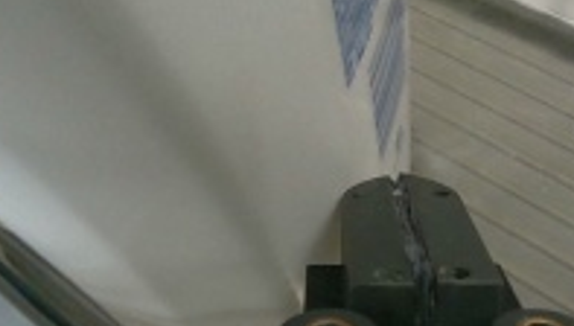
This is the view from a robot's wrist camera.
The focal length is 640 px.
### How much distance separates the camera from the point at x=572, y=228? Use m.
approx. 0.16 meters

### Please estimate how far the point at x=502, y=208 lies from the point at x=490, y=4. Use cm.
approx. 7 centimeters

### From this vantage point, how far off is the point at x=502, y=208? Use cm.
approx. 16 centimeters

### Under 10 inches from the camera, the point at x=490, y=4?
yes

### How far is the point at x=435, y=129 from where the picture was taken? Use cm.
approx. 18 centimeters

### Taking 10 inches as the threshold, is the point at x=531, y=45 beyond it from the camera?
no

